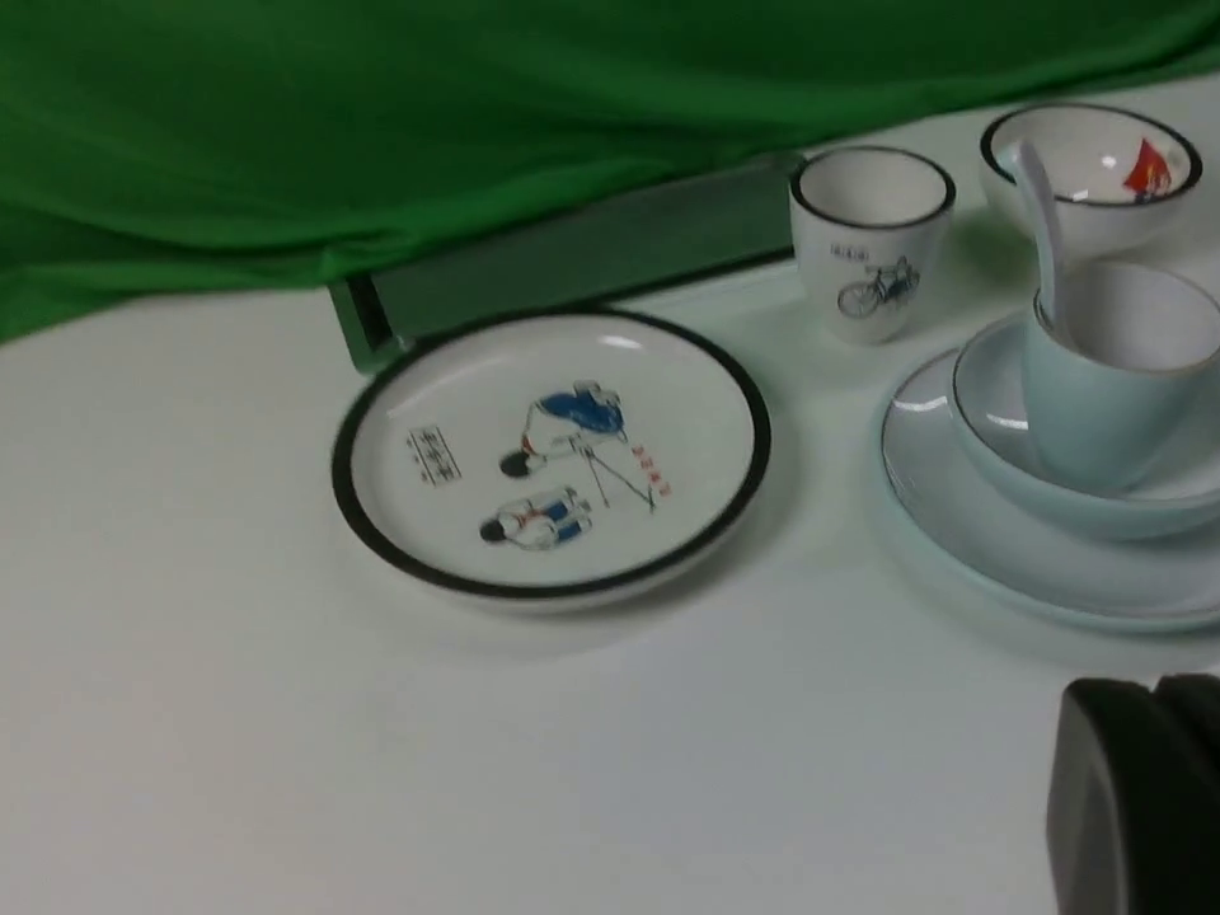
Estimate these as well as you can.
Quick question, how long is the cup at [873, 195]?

0.095 m

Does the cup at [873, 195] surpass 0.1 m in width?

no

